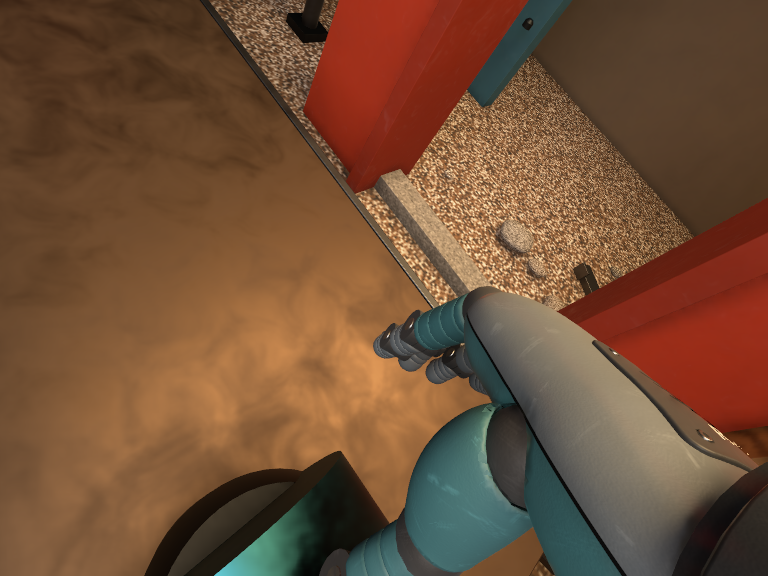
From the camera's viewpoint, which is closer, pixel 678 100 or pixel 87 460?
pixel 87 460

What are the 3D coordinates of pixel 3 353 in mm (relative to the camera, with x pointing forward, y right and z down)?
(309, -286, 49)

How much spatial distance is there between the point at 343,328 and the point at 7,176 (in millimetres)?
333

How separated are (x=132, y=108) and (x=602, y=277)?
1.436 meters

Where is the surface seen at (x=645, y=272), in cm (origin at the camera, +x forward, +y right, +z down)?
(80.2, 51.0, -3.0)

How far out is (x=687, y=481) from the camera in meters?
0.066

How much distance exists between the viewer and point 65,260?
35.6cm

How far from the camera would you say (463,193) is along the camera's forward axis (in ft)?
4.329

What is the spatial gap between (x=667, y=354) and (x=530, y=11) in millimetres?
1204

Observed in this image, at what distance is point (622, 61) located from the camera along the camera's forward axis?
1814 mm

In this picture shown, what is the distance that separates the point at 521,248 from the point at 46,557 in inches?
47.56

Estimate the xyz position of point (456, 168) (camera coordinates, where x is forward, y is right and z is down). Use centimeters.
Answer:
(136.5, 24.0, -39.6)

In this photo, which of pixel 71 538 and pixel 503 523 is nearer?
pixel 503 523

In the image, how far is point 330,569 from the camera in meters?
0.131

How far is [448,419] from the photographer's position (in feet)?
1.451

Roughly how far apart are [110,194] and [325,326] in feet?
0.802

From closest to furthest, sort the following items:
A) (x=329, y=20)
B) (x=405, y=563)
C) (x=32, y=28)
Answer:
(x=405, y=563)
(x=32, y=28)
(x=329, y=20)

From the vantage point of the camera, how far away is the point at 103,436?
31.2 centimetres

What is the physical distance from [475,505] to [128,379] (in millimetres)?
335

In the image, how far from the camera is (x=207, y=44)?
54.6 centimetres

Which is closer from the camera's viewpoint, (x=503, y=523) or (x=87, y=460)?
(x=503, y=523)

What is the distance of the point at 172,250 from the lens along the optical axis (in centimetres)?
39.9

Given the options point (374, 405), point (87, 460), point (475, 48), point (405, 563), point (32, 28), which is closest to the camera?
point (405, 563)
